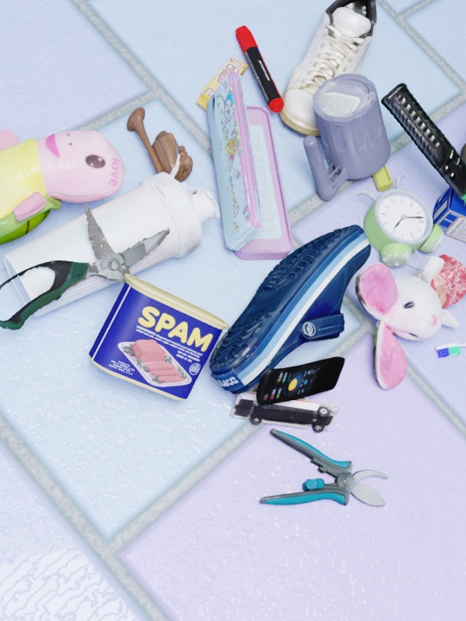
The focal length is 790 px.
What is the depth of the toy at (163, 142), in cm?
94.0
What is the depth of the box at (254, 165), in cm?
93.9
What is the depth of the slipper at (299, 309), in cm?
88.1
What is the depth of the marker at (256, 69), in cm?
103.3
